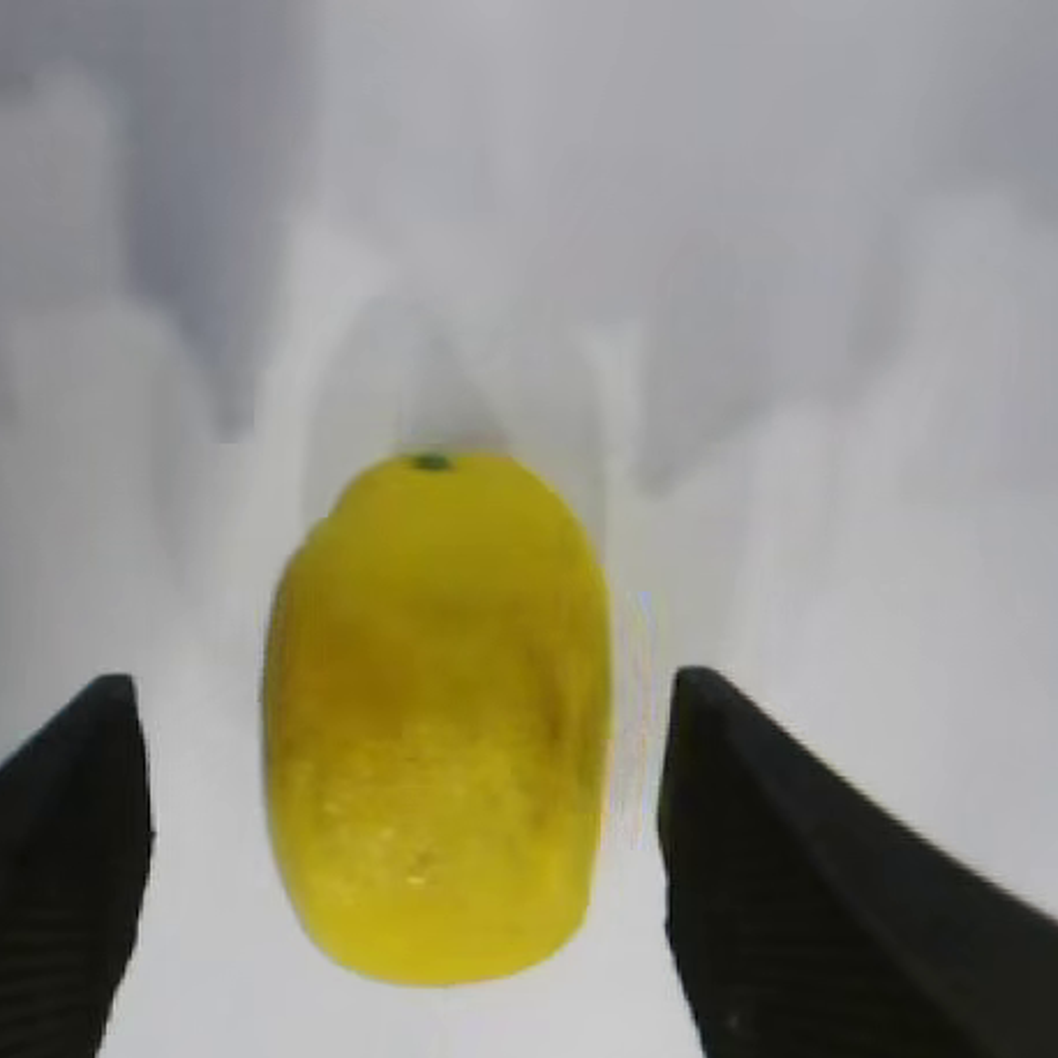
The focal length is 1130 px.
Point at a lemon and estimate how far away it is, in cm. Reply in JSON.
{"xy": [435, 664], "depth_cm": 13.6}
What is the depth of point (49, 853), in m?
0.089
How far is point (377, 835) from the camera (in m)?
0.138
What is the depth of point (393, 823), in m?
0.137
